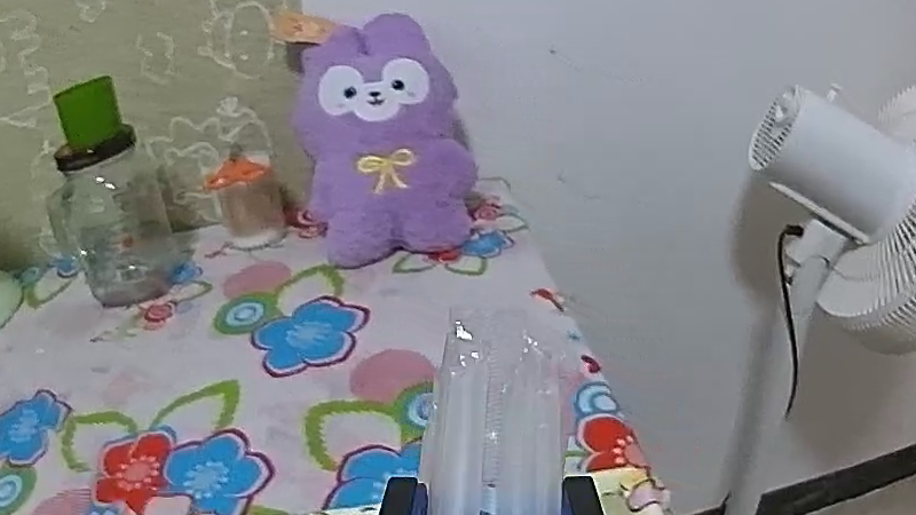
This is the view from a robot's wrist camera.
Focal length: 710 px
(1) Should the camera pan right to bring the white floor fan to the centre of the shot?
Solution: Yes
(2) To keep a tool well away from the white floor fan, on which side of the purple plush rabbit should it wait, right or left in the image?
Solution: Left
